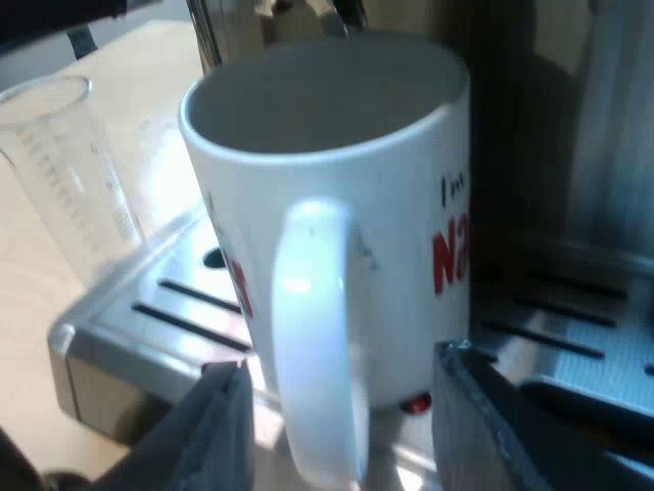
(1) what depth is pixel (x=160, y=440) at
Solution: 86 mm
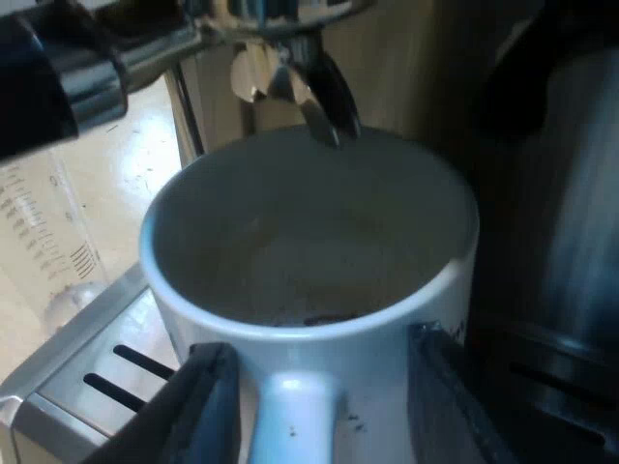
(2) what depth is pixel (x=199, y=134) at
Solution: 246 mm
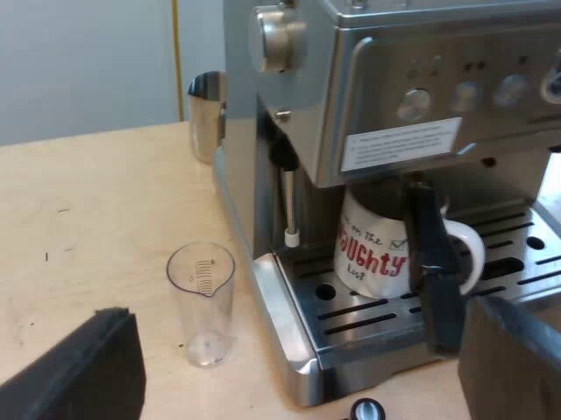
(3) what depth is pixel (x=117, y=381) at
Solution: 104 mm
